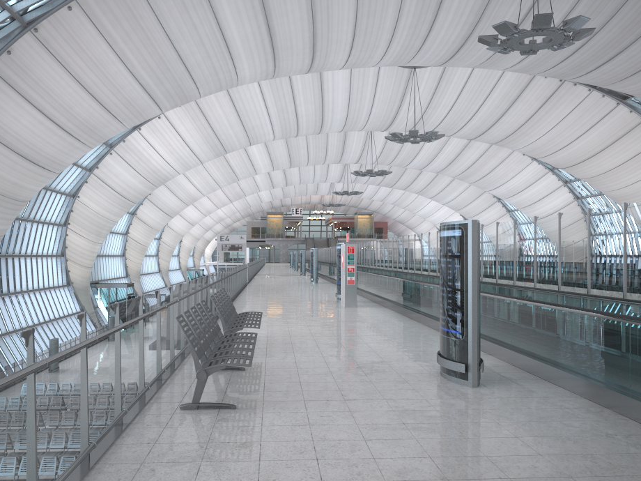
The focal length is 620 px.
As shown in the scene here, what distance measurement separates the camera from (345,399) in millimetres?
6350

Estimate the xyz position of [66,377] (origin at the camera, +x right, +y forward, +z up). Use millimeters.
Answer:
(-1693, 4073, -913)

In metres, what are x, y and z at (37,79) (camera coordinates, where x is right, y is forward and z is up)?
(-11.65, 25.39, 6.65)

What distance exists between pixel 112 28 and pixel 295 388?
877 inches

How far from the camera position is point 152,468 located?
13.9ft

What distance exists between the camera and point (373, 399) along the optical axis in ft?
20.8

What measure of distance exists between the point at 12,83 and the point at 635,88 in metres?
31.6

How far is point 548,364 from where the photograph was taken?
24.0 ft

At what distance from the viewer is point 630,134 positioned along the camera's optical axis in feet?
151

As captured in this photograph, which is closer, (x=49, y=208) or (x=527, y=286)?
(x=527, y=286)

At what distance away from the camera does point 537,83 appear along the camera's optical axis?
143 ft

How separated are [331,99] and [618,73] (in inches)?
751

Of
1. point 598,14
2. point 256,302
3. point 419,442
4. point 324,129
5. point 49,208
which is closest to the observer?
point 419,442

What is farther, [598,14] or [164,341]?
[598,14]

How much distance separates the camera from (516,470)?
4242 millimetres

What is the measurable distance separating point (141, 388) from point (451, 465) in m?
3.38

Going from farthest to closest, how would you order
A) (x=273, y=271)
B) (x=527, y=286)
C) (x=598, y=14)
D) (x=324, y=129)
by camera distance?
1. (x=273, y=271)
2. (x=324, y=129)
3. (x=598, y=14)
4. (x=527, y=286)

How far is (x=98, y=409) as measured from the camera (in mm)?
4823

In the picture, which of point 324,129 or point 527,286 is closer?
point 527,286

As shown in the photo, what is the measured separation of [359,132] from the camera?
62139mm

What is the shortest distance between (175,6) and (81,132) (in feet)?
26.6

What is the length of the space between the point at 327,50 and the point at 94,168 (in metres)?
20.9

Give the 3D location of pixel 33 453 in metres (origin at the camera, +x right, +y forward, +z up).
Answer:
(-1.60, 3.40, -1.19)
